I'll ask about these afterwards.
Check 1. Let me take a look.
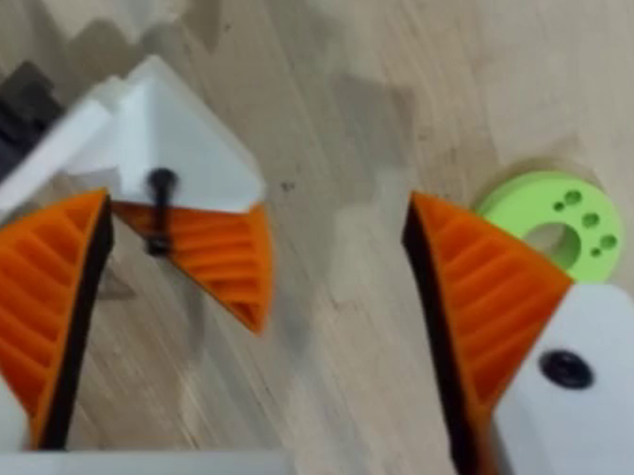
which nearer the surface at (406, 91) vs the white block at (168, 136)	The white block at (168, 136)
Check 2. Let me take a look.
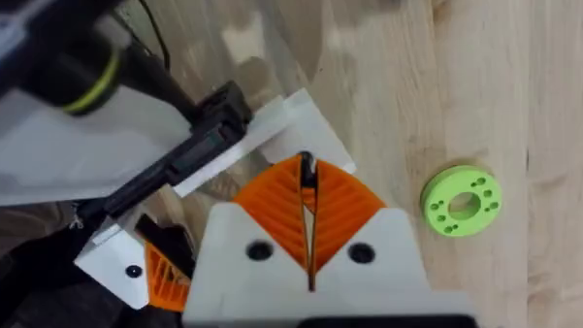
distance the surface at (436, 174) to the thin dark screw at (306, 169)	264 mm
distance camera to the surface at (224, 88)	214 mm
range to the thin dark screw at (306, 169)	194 mm
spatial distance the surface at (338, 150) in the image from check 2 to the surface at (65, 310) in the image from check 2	1770 mm
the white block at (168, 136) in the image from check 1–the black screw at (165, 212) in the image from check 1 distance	23 mm
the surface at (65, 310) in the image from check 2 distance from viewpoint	1534 mm
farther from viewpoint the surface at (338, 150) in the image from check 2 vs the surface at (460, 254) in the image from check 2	The surface at (460, 254) in the image from check 2
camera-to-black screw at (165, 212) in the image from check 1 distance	206 mm
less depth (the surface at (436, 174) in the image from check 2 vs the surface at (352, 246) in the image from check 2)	The surface at (352, 246) in the image from check 2
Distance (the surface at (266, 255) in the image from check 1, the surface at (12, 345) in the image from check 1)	114 mm
